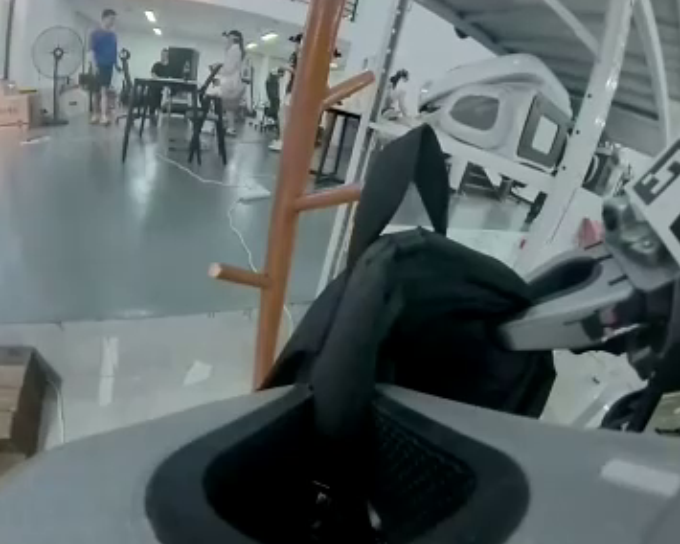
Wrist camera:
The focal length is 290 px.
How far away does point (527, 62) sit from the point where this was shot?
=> ~461 mm
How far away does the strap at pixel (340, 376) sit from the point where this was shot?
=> ~105 mm
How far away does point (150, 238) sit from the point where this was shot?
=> ~1263 mm
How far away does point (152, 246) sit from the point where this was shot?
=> ~1217 mm
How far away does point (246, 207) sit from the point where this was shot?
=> ~1797 mm
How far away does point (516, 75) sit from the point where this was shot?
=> ~471 mm
